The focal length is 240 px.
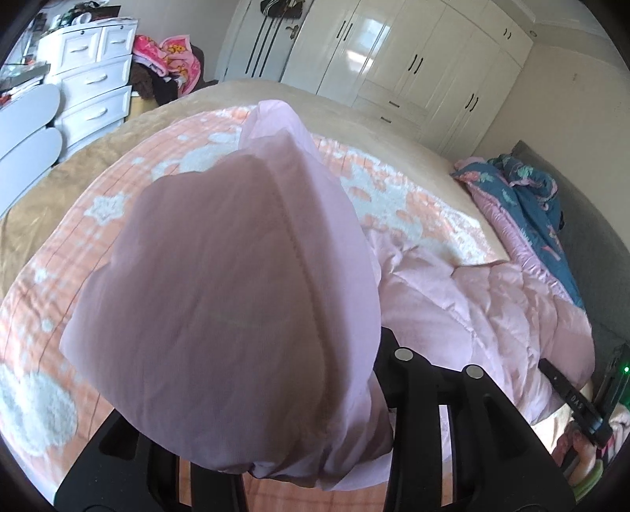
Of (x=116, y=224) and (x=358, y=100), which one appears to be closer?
(x=116, y=224)

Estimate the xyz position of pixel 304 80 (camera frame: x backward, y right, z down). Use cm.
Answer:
(-207.2, -10.7, -176.4)

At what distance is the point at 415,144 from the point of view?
1.425 metres

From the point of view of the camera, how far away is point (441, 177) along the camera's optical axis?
1089 mm

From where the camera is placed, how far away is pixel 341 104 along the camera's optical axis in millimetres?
1423

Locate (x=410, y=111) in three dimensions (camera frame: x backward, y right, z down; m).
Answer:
(-2.193, 1.047, -1.530)

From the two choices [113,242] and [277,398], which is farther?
[113,242]

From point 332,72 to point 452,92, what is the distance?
4.388ft

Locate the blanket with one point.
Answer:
[55, 276]

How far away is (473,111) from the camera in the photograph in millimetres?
2028

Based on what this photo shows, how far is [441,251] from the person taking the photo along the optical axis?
1.663 feet

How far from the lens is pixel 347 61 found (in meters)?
1.894

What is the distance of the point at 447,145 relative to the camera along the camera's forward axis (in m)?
2.390

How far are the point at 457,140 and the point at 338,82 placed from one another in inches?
60.57

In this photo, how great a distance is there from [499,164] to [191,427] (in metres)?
1.831

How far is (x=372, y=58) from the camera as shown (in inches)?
72.43

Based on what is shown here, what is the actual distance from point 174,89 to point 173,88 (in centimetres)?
2.4

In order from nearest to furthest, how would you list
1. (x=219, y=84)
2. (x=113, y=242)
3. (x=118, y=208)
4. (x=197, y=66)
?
(x=113, y=242)
(x=118, y=208)
(x=219, y=84)
(x=197, y=66)
